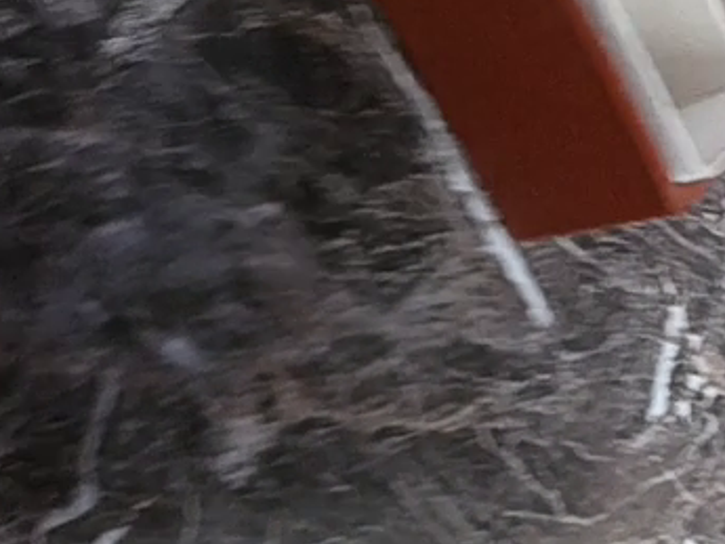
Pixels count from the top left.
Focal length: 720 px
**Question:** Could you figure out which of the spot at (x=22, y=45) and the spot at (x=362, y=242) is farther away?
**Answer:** the spot at (x=362, y=242)

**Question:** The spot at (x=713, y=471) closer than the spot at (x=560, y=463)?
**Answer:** no

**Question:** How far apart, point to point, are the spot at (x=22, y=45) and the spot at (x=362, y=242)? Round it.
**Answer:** 9 centimetres

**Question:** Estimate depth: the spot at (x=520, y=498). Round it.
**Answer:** 19 centimetres

